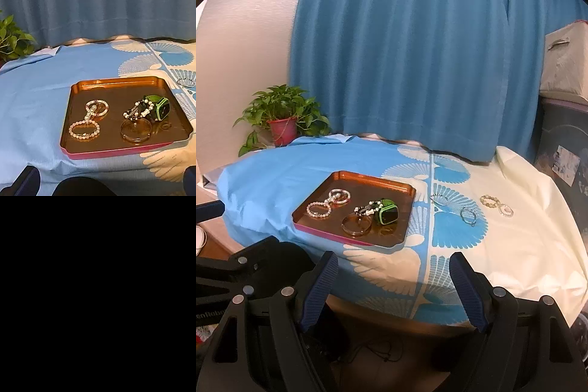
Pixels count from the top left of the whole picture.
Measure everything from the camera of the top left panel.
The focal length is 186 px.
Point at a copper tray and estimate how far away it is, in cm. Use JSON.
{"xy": [83, 86], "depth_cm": 50.4}
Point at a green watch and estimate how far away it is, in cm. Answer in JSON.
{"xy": [160, 107], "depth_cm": 35.9}
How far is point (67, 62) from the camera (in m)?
0.67
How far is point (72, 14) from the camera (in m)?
0.75
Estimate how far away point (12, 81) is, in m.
0.57
